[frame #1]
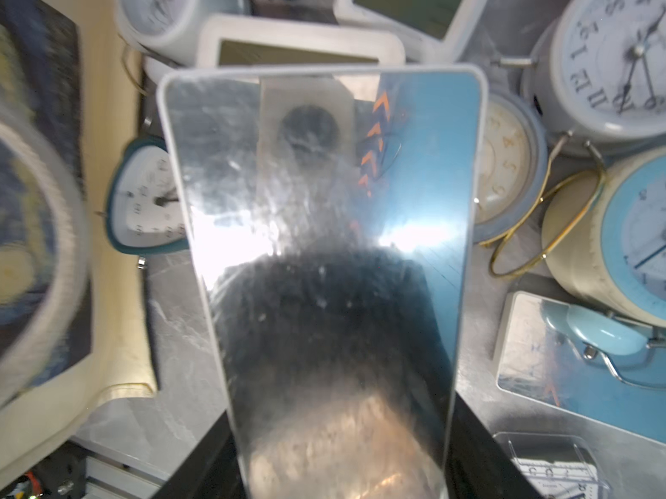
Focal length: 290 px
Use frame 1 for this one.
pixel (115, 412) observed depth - 31.7 cm
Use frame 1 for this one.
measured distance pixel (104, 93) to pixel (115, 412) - 28.9 cm
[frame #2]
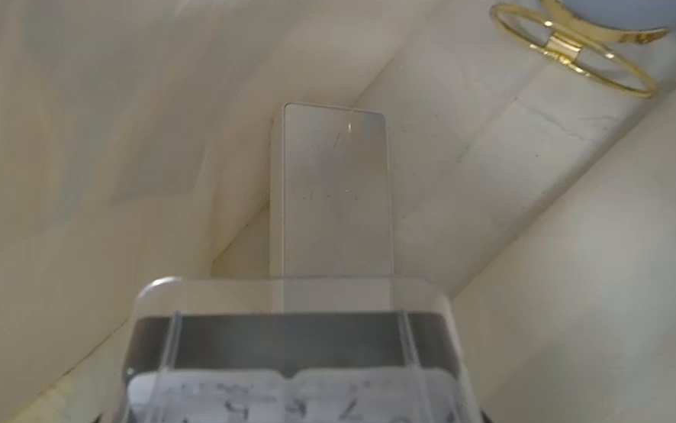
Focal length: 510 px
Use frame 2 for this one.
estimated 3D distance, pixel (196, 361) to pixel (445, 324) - 3.9 cm
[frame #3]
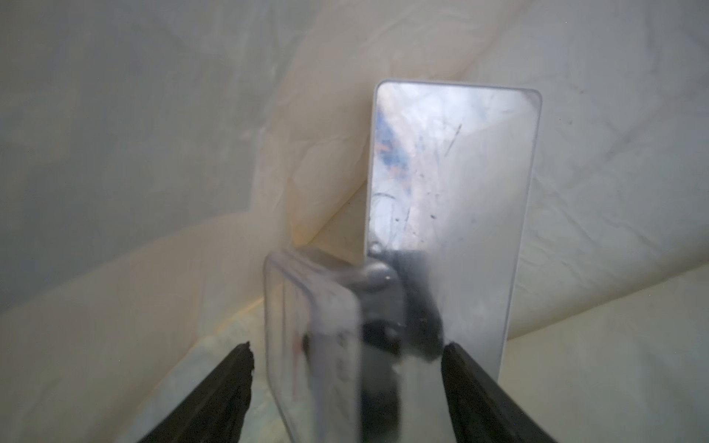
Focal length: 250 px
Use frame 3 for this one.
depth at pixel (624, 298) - 9.9 cm
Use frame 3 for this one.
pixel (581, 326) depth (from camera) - 10.7 cm
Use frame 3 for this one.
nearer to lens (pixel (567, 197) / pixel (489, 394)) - pixel (489, 394)
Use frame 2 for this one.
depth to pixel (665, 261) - 21.0 cm
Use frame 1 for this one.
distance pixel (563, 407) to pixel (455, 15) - 23.0 cm
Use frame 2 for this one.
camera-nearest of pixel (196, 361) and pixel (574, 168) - pixel (196, 361)
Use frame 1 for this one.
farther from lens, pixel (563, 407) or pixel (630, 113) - pixel (563, 407)
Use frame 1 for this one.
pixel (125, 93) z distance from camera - 24.7 cm
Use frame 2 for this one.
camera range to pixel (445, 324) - 8.5 cm
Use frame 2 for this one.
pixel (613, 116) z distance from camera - 26.1 cm
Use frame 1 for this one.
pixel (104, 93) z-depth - 22.6 cm
